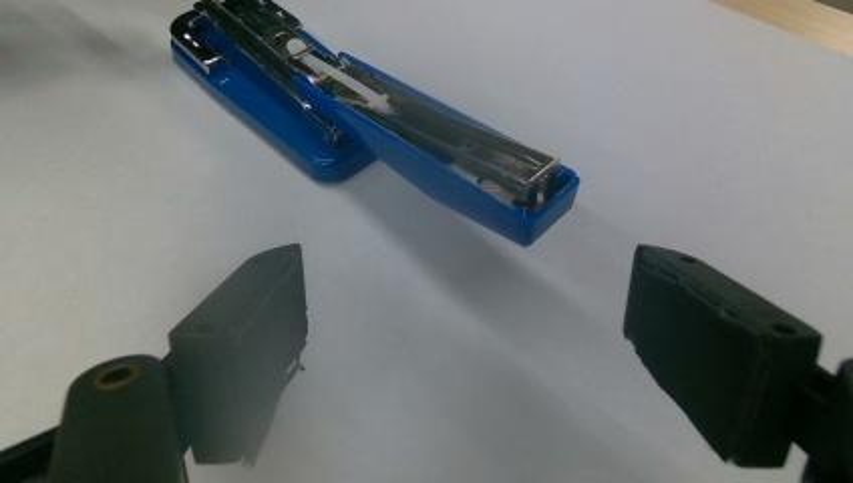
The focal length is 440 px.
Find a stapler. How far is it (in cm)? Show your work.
Position in the image: (332, 111)
Endpoints: (336, 179), (391, 79)
Size in pixels = √((391 - 336)² + (179 - 79)²) = 114 px
Physical size ≈ 4.4 cm
Distance = focal length × physical size / size in pixels = 440 × 4.4 / 114 = 17.0 cm
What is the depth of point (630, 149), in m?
0.19
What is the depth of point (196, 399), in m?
0.06
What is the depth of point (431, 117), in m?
0.14
